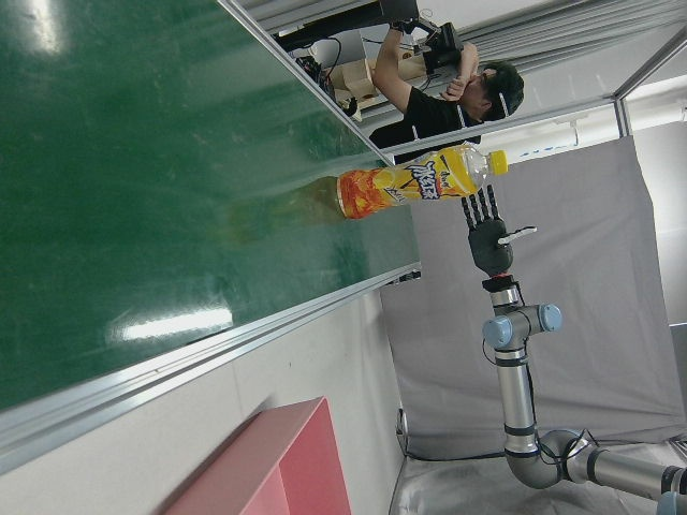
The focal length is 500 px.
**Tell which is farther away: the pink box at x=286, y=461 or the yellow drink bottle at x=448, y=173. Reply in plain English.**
Looking at the pink box at x=286, y=461 and the yellow drink bottle at x=448, y=173, the one further back is the pink box.

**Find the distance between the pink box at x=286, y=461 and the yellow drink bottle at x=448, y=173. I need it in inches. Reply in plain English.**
The yellow drink bottle at x=448, y=173 lies at a distance from the pink box at x=286, y=461 of about 19.9 inches.

